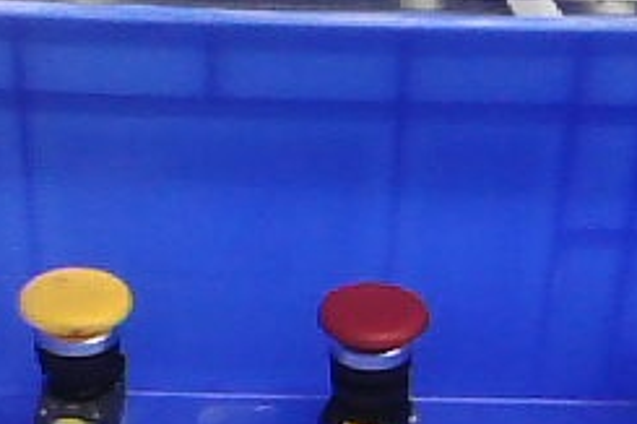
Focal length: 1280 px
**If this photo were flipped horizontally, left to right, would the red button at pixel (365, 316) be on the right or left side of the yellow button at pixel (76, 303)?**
left

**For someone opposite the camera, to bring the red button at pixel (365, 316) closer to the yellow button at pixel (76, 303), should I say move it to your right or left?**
right

